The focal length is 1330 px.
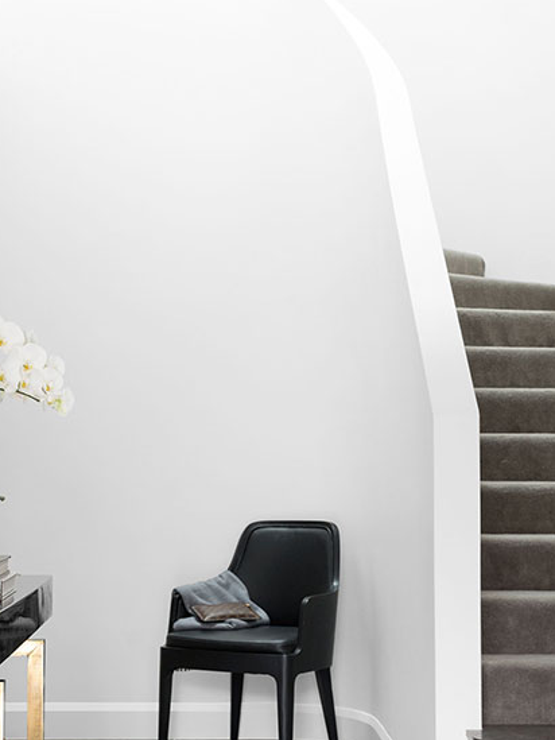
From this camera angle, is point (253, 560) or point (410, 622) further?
point (253, 560)

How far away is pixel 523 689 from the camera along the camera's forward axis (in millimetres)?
3649

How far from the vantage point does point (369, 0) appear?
21.4ft

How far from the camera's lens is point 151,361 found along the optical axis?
18.2ft

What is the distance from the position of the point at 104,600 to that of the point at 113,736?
0.56m

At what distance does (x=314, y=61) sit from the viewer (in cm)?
571

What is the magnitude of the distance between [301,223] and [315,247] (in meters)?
0.12

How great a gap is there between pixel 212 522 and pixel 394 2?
2.73 metres

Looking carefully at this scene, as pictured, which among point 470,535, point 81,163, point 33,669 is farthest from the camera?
point 81,163

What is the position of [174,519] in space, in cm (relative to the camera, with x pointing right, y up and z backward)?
(-43, -62, -548)

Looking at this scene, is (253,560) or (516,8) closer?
(253,560)

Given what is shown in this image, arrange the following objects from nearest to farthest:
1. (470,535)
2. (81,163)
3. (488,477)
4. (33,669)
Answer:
(33,669) → (470,535) → (488,477) → (81,163)

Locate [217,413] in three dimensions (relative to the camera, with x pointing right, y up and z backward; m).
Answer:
(-0.25, -0.18, -5.55)

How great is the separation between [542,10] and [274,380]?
2368 mm

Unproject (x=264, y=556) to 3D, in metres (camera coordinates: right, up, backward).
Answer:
(-0.05, -0.75, -5.32)

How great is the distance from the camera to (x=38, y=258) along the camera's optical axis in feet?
18.2

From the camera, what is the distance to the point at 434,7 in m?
6.53

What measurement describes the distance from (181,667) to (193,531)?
813mm

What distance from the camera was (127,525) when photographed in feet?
17.9

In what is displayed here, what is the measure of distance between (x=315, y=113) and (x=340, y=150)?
20 centimetres

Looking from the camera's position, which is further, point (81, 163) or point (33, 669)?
point (81, 163)

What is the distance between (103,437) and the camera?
5504 mm

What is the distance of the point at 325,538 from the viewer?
526cm
